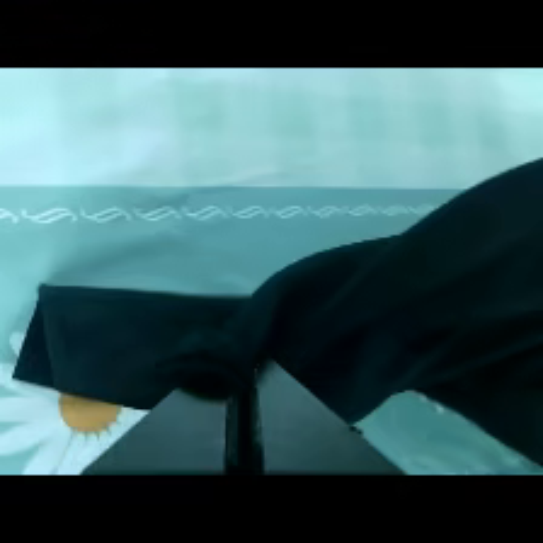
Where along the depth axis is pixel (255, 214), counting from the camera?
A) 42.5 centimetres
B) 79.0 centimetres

A)

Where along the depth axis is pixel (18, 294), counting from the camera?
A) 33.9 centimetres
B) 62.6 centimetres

A)

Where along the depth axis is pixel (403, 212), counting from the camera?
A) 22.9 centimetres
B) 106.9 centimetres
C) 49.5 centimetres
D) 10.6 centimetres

C)

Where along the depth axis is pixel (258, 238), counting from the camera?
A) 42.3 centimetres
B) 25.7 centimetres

A)

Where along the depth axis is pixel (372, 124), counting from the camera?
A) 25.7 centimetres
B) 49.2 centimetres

B)

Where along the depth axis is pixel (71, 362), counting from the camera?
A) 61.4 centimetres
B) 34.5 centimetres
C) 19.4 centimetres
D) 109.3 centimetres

B)

